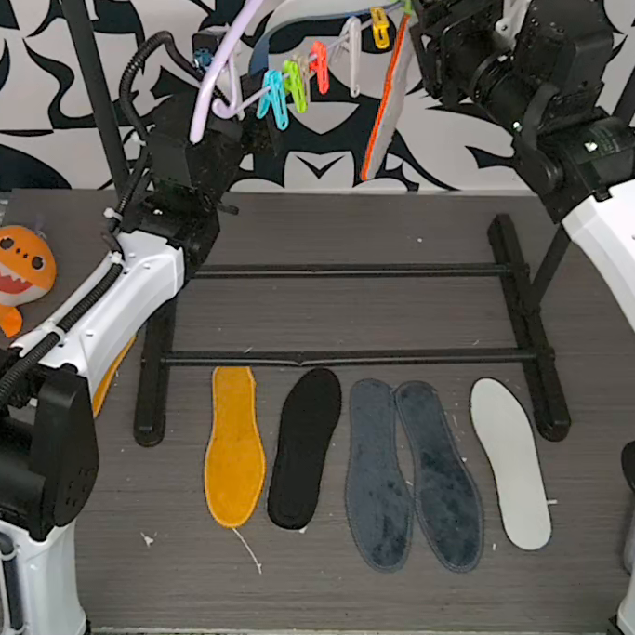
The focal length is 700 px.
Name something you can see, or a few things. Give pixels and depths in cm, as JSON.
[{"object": "black foam insole", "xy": [312, 409], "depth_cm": 97.9}, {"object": "orange shark plush toy", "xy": [9, 266], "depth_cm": 102.4}]
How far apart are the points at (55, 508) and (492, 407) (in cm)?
64.3
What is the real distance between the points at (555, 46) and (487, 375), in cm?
57.7
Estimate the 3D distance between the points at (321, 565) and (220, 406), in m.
0.247
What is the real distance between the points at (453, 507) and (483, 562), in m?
0.072
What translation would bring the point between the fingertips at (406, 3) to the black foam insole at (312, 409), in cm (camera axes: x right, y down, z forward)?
-8.5, 46.0, 27.2
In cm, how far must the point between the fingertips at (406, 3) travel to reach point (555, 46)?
21.5
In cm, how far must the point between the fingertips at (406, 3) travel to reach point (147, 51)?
28.3
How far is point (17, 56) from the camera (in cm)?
106.4
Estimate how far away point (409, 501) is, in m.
0.893
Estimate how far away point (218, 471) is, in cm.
91.6
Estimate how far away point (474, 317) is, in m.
1.085
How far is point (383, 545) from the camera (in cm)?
85.3
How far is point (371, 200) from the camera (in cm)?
126.2
